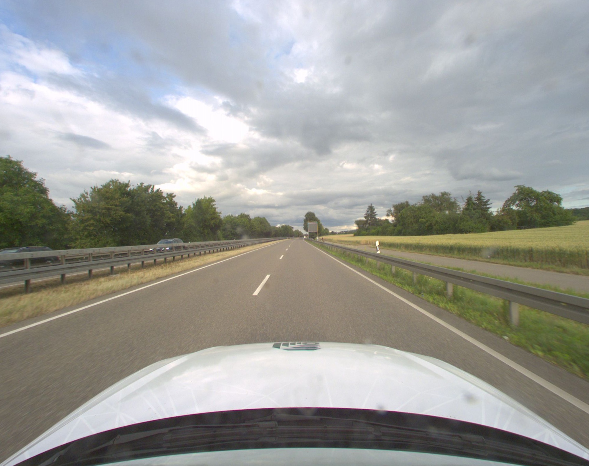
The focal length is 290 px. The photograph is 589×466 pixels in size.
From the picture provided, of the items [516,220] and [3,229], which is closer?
[3,229]

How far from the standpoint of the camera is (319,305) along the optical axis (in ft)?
20.8

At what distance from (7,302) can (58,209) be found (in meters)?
28.4

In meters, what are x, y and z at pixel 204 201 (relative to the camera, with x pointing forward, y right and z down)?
(64.35, -20.38, -7.09)

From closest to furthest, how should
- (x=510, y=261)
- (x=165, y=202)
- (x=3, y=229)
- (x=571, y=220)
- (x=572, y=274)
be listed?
(x=572, y=274) → (x=510, y=261) → (x=3, y=229) → (x=165, y=202) → (x=571, y=220)

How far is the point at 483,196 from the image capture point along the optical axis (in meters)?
63.0

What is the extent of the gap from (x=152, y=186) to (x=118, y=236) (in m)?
9.73

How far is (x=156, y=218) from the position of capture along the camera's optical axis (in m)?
40.0

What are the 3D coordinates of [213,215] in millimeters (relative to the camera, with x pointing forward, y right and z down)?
(63869, -18213, -3835)

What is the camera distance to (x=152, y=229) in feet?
134

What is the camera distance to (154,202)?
41.3 metres

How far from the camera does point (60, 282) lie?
10.6 meters

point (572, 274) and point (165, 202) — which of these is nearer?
point (572, 274)

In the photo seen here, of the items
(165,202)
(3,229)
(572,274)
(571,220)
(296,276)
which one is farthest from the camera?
(571,220)

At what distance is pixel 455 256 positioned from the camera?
2096cm

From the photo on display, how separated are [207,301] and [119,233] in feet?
105

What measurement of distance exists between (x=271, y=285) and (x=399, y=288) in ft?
12.5

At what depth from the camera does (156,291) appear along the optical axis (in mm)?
8119

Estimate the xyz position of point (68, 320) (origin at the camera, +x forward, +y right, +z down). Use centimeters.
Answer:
(530, -424, 162)

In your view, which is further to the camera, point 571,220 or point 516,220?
point 571,220

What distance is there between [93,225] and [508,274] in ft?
118

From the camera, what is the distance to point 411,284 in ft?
28.6

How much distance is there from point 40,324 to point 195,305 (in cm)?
270
